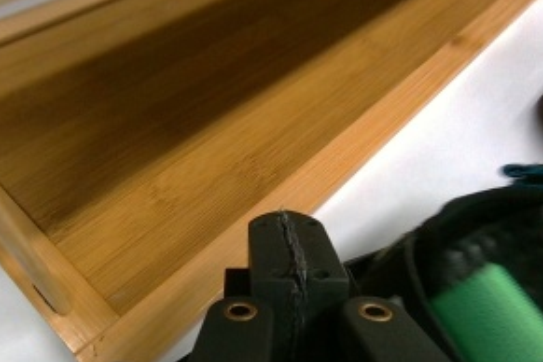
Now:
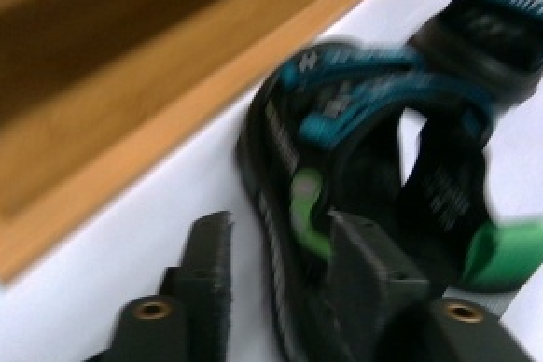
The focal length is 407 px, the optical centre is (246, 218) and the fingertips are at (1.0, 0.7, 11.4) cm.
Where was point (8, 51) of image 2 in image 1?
[107, 101]
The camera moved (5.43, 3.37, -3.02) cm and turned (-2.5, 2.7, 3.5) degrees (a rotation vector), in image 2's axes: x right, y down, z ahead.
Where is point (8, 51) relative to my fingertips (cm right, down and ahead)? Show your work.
Same point in image 1: (107, 101)
Lens distortion: small
Without the rotation = (107, 101) rotated by (2.5, -2.7, -3.5) degrees = (75, 89)
Shift in x = 75 − 8 = 67 px
Pixels from centre = 75 − 246 = -171 px
Depth = (focal length × move right − pixels from centre × move ahead) / shift = (407 × 5.43 − (-171) × (-3.02)) / 67 = (2210.01 − 516.42) / 67 = 1693.59 / 67 = 25.3 cm
Right of the camera ≈ -15.0 cm
Down from the camera ≈ -10.5 cm
Offset = (right, down, depth) − fingertips = (-15.0, -10.5, 25.3) − (1.0, 0.7, 11.4) = (-16.0, -11.2, 13.9) cm
Would the fingertips close on that exact spot? no
